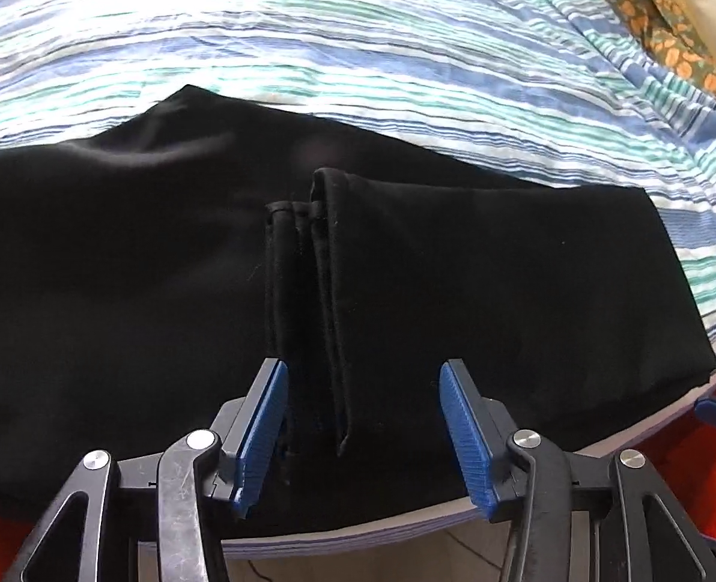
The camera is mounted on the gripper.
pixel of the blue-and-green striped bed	[367, 25]
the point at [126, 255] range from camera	17 centimetres
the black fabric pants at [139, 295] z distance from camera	16 centimetres
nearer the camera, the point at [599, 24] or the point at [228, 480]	The point at [228, 480]
